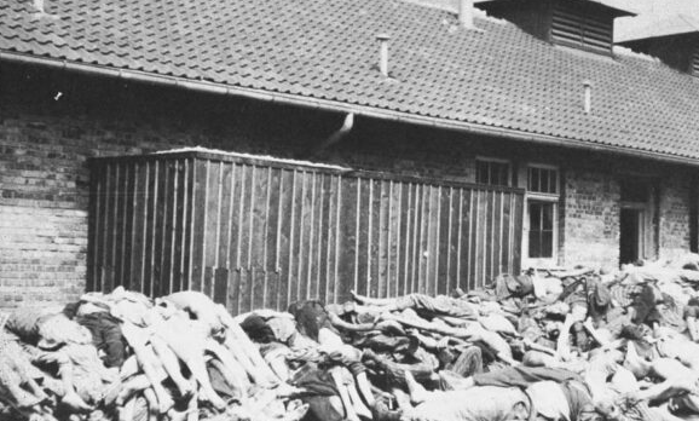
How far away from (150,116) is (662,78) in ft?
47.6

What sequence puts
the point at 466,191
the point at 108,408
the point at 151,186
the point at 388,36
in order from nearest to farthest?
the point at 108,408
the point at 151,186
the point at 466,191
the point at 388,36

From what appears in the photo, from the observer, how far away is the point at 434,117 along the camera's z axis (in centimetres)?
1372

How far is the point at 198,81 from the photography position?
458 inches

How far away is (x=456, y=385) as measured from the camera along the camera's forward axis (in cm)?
902

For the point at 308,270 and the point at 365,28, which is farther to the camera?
the point at 365,28

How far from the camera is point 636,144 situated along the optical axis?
16.6 meters

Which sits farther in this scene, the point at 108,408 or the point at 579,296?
the point at 579,296

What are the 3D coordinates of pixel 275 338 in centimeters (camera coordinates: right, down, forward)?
(-75, 128, 959)

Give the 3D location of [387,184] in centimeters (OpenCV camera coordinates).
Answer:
(47, -32, 1180)

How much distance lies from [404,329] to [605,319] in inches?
119

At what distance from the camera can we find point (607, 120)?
1739 cm

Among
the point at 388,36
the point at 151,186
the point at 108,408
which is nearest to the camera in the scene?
the point at 108,408

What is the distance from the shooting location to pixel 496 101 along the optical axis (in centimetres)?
1577

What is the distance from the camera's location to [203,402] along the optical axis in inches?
322

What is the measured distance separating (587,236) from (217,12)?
7.43 metres

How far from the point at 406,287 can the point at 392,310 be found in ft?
4.58

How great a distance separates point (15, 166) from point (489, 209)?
605 cm

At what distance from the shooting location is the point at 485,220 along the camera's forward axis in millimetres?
12886

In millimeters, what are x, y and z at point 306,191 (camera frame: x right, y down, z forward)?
(-490, -214, 10930)

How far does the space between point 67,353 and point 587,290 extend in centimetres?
662

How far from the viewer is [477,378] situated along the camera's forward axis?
29.2ft

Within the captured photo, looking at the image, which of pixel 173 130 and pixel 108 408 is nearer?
pixel 108 408
